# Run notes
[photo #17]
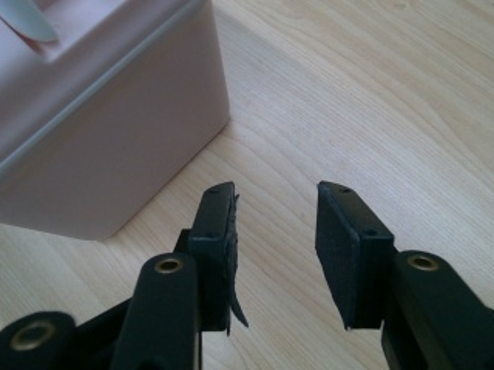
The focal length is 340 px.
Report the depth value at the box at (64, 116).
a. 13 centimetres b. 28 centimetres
a. 13 centimetres

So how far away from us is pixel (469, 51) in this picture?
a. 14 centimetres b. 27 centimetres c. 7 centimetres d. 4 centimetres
b. 27 centimetres

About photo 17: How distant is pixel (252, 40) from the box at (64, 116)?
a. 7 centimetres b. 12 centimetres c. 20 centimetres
c. 20 centimetres

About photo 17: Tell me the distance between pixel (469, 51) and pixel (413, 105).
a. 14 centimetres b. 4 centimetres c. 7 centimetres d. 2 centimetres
c. 7 centimetres

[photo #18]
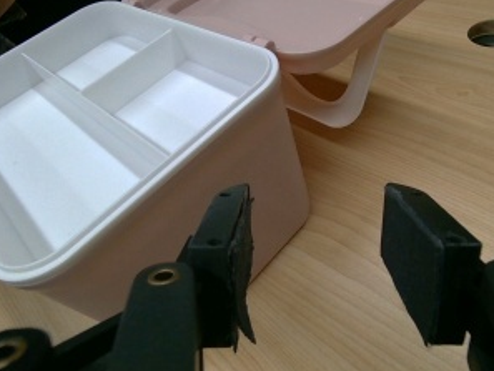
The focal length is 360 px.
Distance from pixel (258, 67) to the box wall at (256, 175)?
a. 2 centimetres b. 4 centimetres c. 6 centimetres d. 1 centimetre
c. 6 centimetres

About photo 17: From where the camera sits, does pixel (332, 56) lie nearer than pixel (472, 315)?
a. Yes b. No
b. No

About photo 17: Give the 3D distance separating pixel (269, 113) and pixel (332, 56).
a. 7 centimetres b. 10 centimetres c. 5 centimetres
a. 7 centimetres

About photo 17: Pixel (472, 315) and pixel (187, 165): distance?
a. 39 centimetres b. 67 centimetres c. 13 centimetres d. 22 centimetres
d. 22 centimetres

